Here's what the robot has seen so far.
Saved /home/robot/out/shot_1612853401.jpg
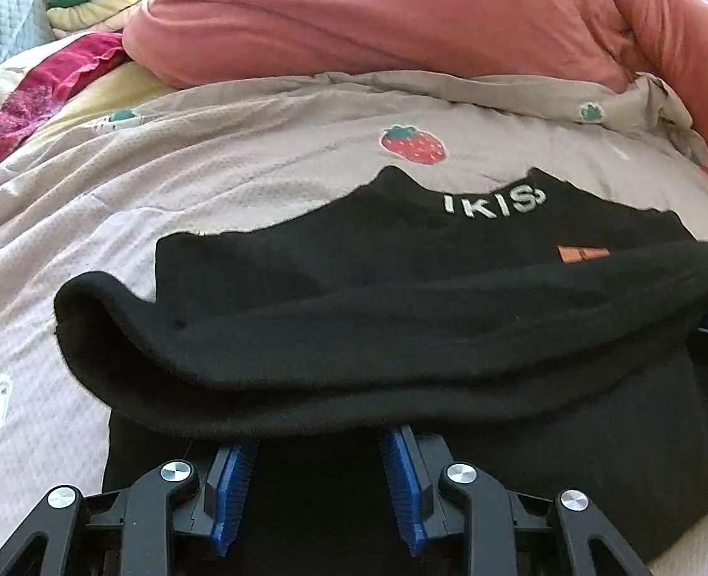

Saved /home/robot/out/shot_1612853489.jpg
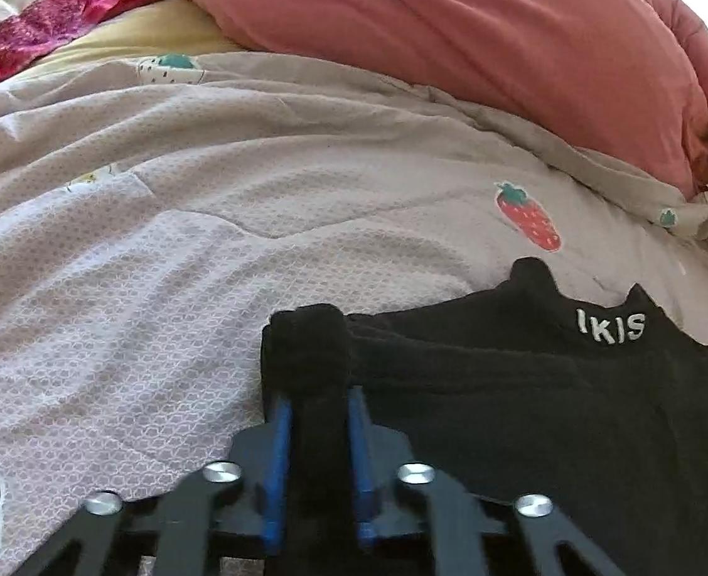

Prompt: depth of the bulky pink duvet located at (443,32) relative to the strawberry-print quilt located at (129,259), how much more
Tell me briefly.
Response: Approximately 5.9 in.

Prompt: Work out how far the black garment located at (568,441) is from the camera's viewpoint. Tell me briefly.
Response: Looks like 5.7 in.

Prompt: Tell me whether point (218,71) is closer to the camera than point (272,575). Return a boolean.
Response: False

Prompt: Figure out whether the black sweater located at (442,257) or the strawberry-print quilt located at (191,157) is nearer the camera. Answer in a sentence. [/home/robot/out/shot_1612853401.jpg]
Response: That would be the black sweater.

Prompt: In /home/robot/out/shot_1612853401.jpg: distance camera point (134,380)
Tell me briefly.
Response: 3.5 in from the camera.

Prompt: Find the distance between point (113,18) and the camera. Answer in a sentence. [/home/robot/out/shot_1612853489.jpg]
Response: It's roughly 16.3 in from the lens.

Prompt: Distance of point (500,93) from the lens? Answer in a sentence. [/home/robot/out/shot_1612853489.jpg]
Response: I'd estimate 13.5 in.

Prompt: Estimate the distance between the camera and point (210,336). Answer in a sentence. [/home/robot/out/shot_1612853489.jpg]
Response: Point (210,336) sits about 5.7 in away.

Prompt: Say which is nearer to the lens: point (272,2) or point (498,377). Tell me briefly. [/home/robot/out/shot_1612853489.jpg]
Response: Point (498,377), it seems.

